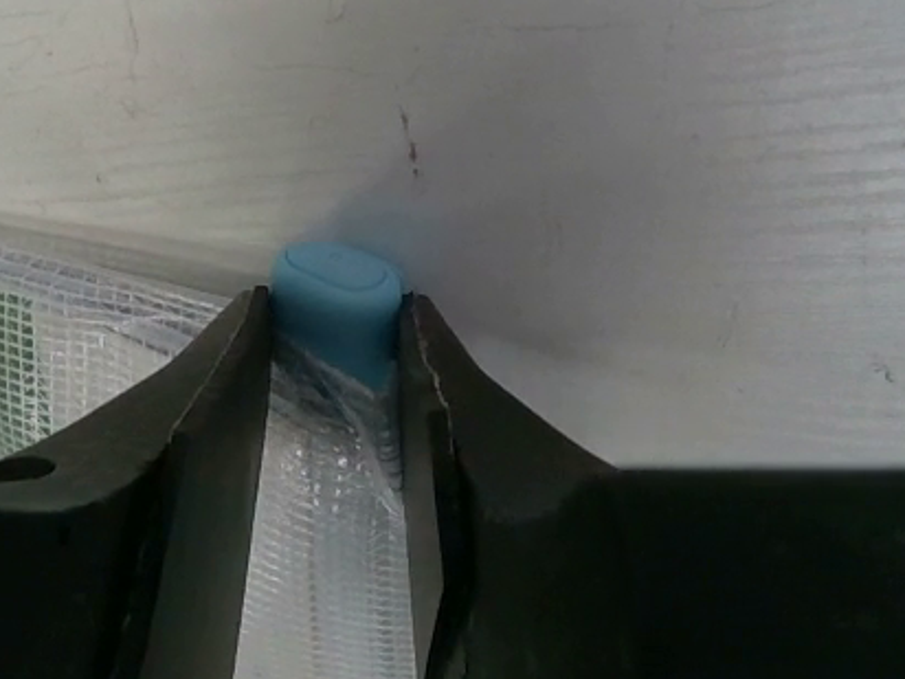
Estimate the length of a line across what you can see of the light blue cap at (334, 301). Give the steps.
Physical size: about 2.1 cm
Edge pixels: (327, 363), (342, 245)
Size in the image = sqrt((342 - 327)^2 + (363 - 245)^2) = 119 px
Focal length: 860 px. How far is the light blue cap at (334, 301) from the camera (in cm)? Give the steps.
Depth = focal length * physical size / size in the image = 860 * 2.1 / 119 = 15.2 cm
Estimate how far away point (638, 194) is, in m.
0.131
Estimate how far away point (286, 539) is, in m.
0.183
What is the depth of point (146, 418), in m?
0.090
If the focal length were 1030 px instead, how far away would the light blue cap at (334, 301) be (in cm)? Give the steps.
Depth = focal length * physical size / size in the image = 1030 * 2.1 / 119 = 18.2 cm
